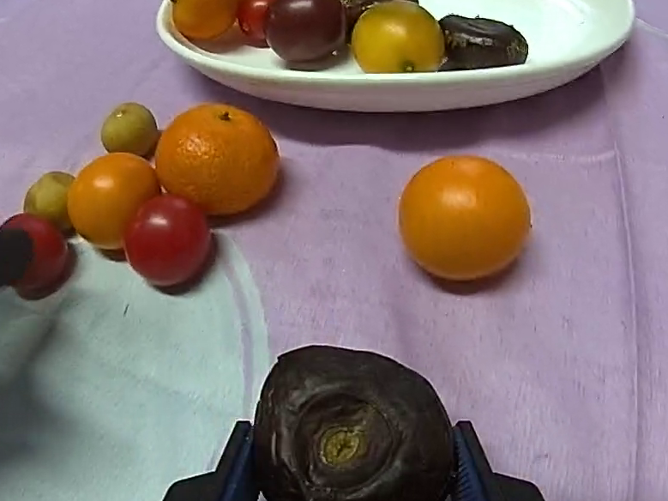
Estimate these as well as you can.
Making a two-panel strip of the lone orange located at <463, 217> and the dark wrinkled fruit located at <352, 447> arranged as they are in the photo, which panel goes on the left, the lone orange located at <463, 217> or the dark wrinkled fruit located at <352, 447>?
the dark wrinkled fruit
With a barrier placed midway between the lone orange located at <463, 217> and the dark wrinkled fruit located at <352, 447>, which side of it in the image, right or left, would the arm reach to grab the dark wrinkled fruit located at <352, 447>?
left
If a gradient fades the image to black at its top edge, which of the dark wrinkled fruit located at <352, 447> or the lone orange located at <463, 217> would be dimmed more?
the lone orange
